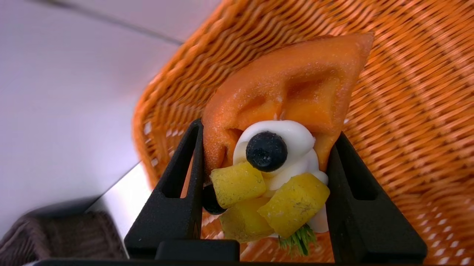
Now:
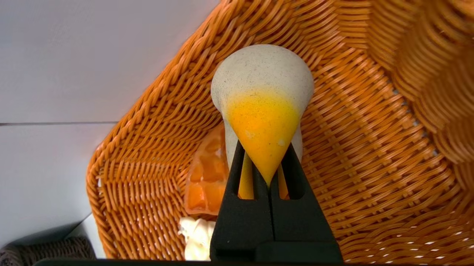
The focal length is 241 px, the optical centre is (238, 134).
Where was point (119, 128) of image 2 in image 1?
[186, 51]
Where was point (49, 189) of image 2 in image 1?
[84, 139]
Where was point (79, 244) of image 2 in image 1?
[99, 218]
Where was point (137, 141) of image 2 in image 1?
[202, 71]
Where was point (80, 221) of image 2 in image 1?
[101, 195]
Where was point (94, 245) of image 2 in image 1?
[117, 219]
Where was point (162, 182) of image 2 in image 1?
hidden
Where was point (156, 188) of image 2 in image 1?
hidden
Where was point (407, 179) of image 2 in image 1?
out of view
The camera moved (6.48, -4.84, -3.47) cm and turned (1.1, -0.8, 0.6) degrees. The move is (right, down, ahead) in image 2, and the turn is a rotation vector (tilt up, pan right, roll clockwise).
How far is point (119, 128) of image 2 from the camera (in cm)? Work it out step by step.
In image 1: (186, 51)
Lens distortion: small
Corrected for the turn = (186, 51) rotated by (-1.1, 0.8, -0.6) degrees = (189, 57)
Shift in y = 57 - 128 = -71 px
Pixels from centre = 57 - 134 = -77 px
Depth = (focal length × move down - pixels from centre × move ahead) / shift = (241 × (-4.84) - (-77) × (-3.47)) / (-71) = (-1166.44 - 267.19) / (-71) = -1433.63 / (-71) = 20.2 cm
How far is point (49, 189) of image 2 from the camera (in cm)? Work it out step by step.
In image 1: (84, 139)
Lens distortion: small
Corrected for the turn = (84, 139) rotated by (-1.1, 0.8, -0.6) degrees = (89, 145)
Shift in y = 145 - 189 = -44 px
Pixels from centre = 145 - 134 = 11 px
Depth = (focal length × move down - pixels from centre × move ahead) / shift = (241 × (-4.84) - 11 × (-3.47)) / (-44) = (-1166.44 - (-38.17)) / (-44) = -1128.27 / (-44) = 25.6 cm
